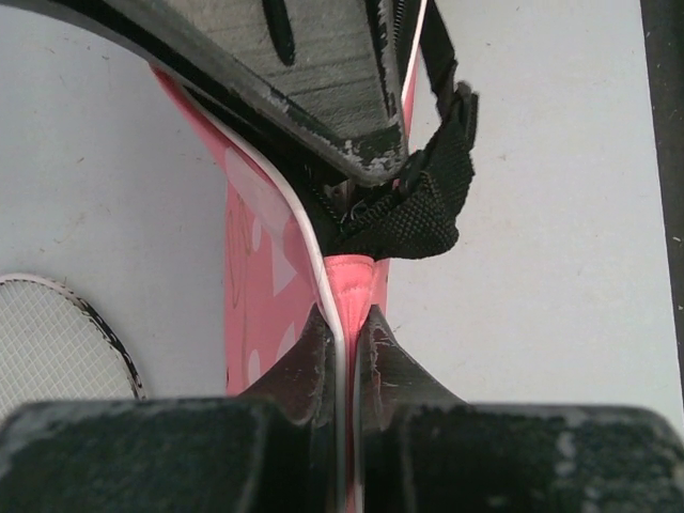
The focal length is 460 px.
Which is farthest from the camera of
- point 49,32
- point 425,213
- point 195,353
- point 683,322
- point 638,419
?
point 49,32

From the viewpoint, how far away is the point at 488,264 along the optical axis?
11.74 inches

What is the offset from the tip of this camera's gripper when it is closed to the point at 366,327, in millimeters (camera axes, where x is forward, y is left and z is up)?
(-31, -3, 0)

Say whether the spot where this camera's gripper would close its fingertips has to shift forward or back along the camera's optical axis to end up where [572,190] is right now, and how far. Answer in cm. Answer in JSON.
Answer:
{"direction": "forward", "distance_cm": 13.3}

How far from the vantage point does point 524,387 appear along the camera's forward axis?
0.293 m

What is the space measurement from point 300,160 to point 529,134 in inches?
8.66

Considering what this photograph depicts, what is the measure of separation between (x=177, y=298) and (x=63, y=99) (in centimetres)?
20.6

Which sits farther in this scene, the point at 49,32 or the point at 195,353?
the point at 49,32

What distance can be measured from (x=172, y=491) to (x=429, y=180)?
0.102m

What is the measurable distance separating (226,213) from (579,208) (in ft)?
0.810

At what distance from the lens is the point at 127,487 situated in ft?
0.101

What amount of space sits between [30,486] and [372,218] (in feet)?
0.313

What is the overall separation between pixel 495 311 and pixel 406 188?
20.4cm

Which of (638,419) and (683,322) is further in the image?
(683,322)

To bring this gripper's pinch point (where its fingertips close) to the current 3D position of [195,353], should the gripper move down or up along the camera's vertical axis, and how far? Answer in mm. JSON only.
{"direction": "down", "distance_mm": 59}

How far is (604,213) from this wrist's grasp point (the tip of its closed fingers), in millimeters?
209

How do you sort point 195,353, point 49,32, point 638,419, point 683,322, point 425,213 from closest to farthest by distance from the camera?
1. point 638,419
2. point 425,213
3. point 683,322
4. point 195,353
5. point 49,32

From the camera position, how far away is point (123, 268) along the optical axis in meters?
0.388

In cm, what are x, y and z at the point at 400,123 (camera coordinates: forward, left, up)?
(10.6, -1.4, 3.1)

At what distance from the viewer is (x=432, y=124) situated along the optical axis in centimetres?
30.2

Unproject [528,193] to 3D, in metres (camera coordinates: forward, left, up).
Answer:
(0.290, -0.120, 0.040)

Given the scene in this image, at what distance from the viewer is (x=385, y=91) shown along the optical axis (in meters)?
0.103

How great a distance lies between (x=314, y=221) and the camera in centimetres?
12.1

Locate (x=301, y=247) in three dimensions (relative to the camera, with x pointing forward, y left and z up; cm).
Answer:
(12.2, 1.0, 0.2)

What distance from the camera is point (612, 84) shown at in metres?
0.275

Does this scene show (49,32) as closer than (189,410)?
No

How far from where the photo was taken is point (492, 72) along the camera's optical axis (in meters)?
0.296
